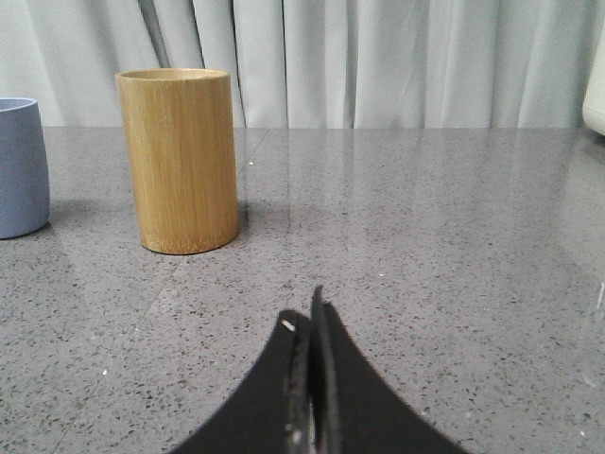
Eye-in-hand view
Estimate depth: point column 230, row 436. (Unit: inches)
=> From the viewpoint of this photo, point column 230, row 436 is 2.5 in away.
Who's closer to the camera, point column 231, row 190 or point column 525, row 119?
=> Of point column 231, row 190 and point column 525, row 119, the lower depth value goes to point column 231, row 190.
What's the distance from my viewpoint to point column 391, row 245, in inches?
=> From the viewpoint of this photo, point column 391, row 245 is 14.5 in away.
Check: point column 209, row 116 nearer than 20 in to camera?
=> yes
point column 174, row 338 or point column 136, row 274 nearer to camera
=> Checking point column 174, row 338 against point column 136, row 274, the one with less depth is point column 174, row 338.
